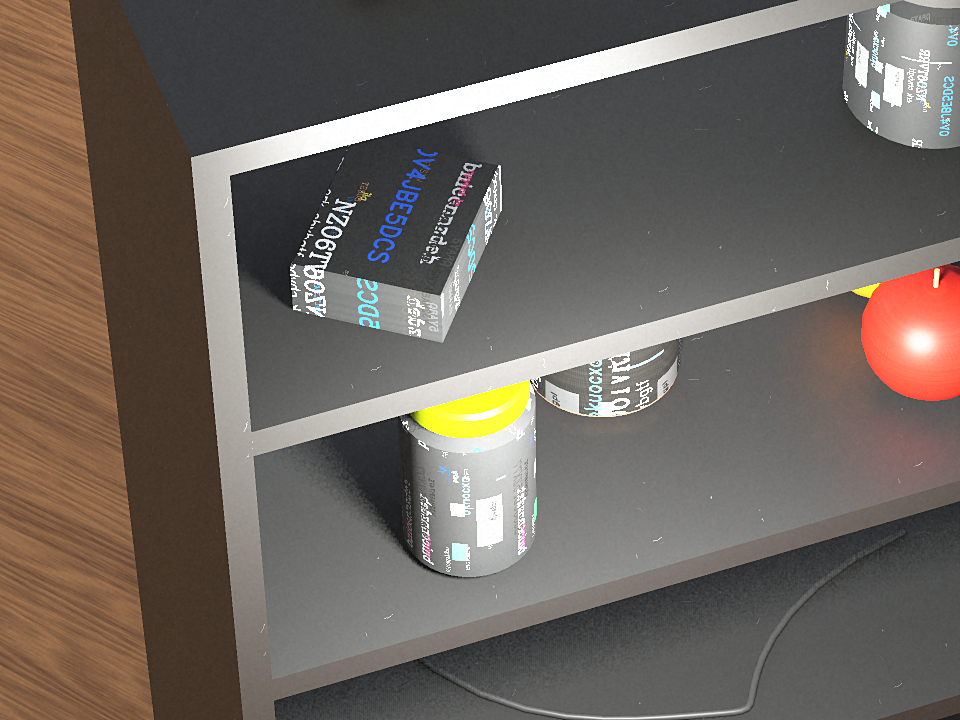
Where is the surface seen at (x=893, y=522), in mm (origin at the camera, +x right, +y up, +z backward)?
(211, -83, -2093)

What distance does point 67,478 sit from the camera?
2.361 meters

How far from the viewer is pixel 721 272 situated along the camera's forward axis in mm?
1762

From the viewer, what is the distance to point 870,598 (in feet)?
6.755

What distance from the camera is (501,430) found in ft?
5.889

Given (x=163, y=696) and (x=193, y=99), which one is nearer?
(x=193, y=99)

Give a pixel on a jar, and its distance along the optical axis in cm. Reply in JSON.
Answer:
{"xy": [470, 481], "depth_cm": 180.5}

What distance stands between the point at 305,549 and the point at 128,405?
0.115 meters

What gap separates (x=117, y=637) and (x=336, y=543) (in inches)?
17.01

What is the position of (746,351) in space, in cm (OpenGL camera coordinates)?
(12.7, 0.4, -195.4)

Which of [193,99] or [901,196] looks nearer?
[193,99]

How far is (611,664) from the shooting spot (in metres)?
2.032

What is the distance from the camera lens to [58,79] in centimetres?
259.4

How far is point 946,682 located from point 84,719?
1.631 feet

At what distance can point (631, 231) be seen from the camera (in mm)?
1780

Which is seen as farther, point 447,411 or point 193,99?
point 447,411

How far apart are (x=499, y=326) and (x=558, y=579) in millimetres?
164

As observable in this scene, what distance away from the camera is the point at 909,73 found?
1.776 m
